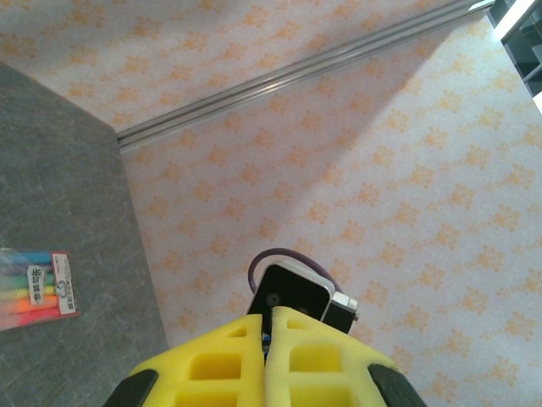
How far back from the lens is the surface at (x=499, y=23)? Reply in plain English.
The surface at (x=499, y=23) sits about 220.8 cm away.
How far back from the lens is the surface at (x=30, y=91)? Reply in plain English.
The surface at (x=30, y=91) sits about 56.4 cm away.
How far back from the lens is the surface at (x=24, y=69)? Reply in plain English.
The surface at (x=24, y=69) sits about 56.2 cm away.
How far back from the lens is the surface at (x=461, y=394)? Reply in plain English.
The surface at (x=461, y=394) sits about 68.0 cm away.
